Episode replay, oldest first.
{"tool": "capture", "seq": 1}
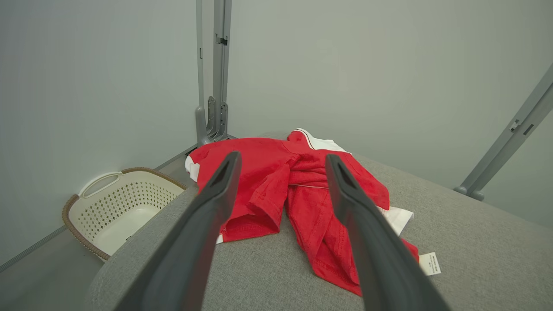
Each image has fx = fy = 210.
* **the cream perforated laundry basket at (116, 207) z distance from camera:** 0.570 m
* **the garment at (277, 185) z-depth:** 0.281 m
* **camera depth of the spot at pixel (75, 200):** 0.473 m
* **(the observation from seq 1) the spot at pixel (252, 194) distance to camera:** 0.288 m
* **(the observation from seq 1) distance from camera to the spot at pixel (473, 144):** 0.583 m
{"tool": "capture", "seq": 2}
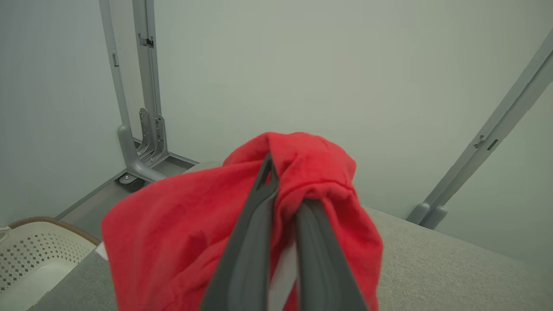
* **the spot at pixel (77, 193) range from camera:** 0.540 m
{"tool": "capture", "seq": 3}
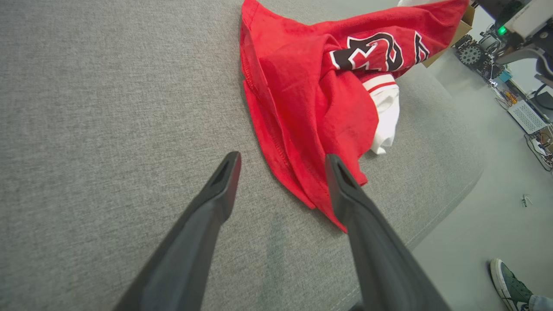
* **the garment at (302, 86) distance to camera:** 0.154 m
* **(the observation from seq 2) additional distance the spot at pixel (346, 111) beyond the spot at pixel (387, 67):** 0.076 m
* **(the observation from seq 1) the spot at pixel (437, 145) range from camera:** 0.618 m
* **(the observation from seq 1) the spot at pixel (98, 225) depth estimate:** 0.536 m
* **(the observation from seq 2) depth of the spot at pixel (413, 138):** 0.524 m
